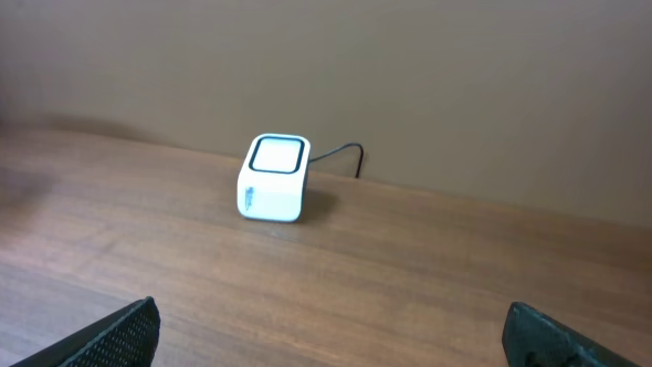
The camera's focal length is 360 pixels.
sensor-to-pixel [248, 337] distance	0.317 m.
pixel [580, 44] depth from viewpoint	0.473 m.
pixel [157, 160] range from camera	0.672 m.
viewer distance to pixel [371, 219]	0.518 m.
shallower of pixel [172, 97] and pixel [614, 291]	Pixel [614, 291].
lens-to-pixel [466, 49] distance	0.517 m.
range pixel [614, 291] to pixel [172, 97]	0.757 m.
